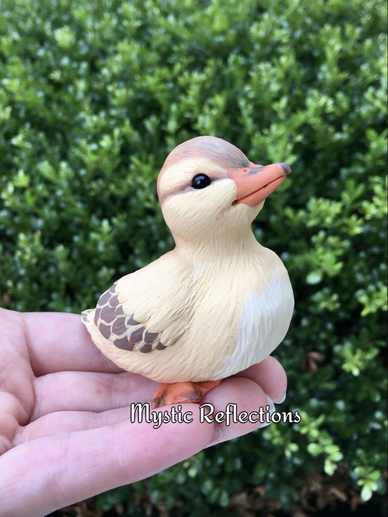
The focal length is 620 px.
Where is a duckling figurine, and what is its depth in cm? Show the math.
Pixel: (200, 279)
Edge pixels: (162, 404), (238, 149)
Span in the image = √((238 - 162)² + (404 - 149)²) = 266 px
Physical span ≈ 7.6 cm
Distance = focal length × physical span / span in the image = 620 × 7.6 / 266 = 17.7 cm
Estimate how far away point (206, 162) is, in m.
0.170
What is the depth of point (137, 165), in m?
0.232
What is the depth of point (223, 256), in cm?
18.0
